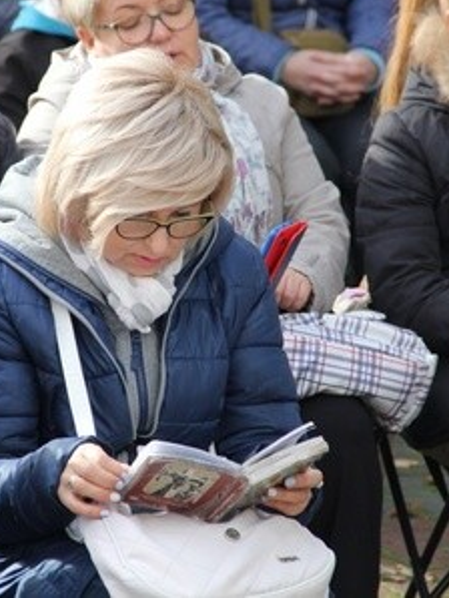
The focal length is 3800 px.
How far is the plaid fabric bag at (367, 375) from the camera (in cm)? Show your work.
Opposite edges: (279, 318), (433, 376)
True size ~ 40.2 cm
Size in the image = sqrt((433 - 279)**2 + (376 - 318)**2) = 165 px
Depth = focal length * true size / size in the image = 3800 * 40.2 / 165 = 925.8 cm
